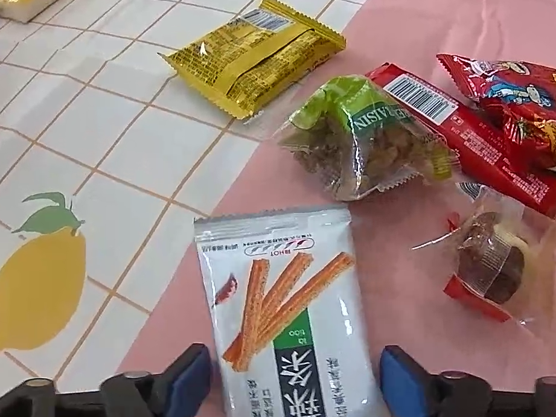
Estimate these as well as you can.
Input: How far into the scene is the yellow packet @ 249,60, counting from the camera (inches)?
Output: Depth: 8.7 in.
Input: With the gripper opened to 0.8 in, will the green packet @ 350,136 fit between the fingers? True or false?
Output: False.
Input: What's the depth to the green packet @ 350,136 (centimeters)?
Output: 16.6 cm or so.
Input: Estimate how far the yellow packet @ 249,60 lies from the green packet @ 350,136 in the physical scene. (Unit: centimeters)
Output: That's roughly 9.2 cm.
